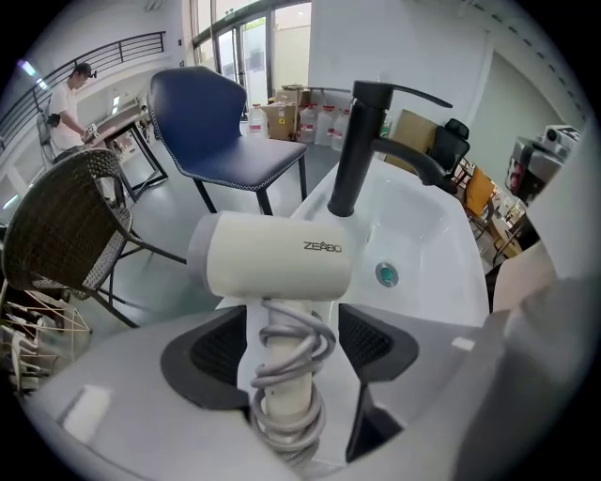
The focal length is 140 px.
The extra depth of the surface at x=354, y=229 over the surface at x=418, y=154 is 0.114 m.
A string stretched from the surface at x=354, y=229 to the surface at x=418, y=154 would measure 0.140 m.
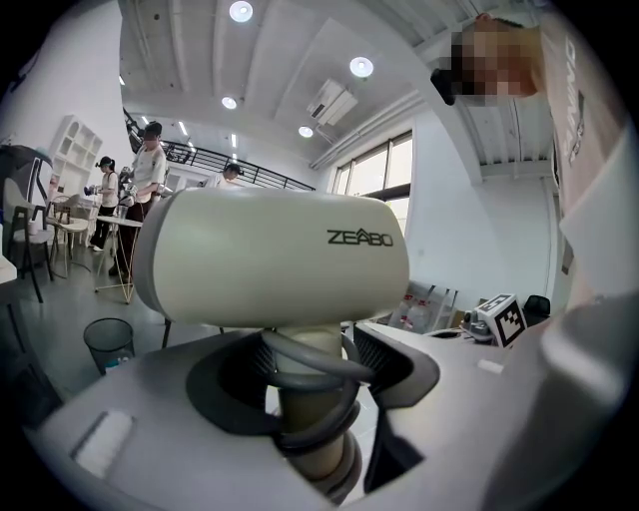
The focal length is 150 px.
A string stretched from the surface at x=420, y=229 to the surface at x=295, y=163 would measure 5.813 m.
